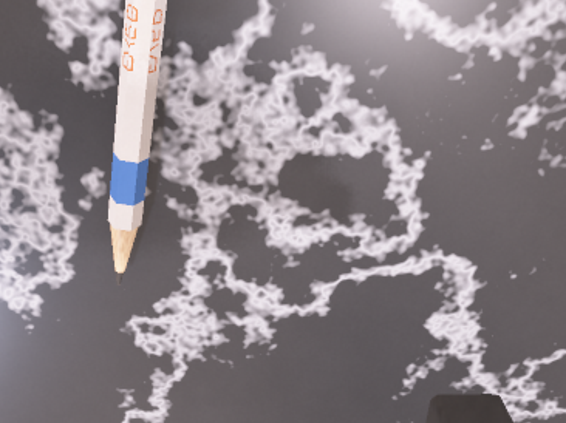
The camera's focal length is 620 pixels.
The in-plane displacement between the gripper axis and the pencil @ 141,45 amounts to 1.2 centimeters to the left and 5.7 centimeters up.
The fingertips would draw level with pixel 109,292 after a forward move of 7.2 centimeters.
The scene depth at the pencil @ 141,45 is 14.8 centimeters.
